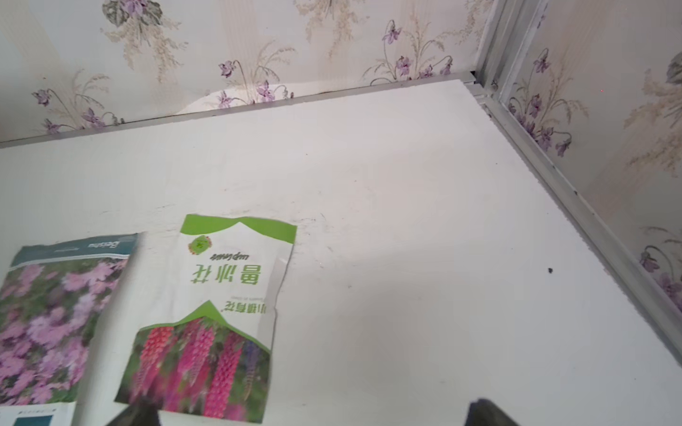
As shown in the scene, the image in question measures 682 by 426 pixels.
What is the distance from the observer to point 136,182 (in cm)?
31.4

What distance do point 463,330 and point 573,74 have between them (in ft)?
1.020

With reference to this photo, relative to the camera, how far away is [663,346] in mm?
235

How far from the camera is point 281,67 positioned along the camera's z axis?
419mm

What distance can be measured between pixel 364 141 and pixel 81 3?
336 mm

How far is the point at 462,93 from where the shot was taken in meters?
0.427

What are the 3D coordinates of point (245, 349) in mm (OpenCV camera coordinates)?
(-66, 88, 209)

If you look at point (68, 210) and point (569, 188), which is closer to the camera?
point (68, 210)

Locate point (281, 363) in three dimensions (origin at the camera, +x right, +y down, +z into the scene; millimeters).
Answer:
(-42, 98, 211)

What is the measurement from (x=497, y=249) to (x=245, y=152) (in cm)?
25.8

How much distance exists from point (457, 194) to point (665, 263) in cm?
18.6

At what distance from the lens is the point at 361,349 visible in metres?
0.220

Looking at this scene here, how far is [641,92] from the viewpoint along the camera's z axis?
0.323m

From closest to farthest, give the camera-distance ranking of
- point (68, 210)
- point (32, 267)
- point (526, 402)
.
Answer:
point (526, 402)
point (32, 267)
point (68, 210)

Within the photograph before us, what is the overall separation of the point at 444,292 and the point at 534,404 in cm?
8.1

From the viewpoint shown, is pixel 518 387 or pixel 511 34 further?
pixel 511 34

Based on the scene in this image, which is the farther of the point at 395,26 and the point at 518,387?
the point at 395,26

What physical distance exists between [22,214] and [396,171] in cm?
37.6

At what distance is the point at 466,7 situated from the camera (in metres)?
0.425

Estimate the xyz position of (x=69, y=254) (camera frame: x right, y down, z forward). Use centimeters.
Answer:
(-23.8, 3.4, 25.0)

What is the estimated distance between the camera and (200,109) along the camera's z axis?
42.5 cm

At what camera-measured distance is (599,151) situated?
36.6 centimetres

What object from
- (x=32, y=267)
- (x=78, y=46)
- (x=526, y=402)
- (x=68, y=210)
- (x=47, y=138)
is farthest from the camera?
(x=47, y=138)
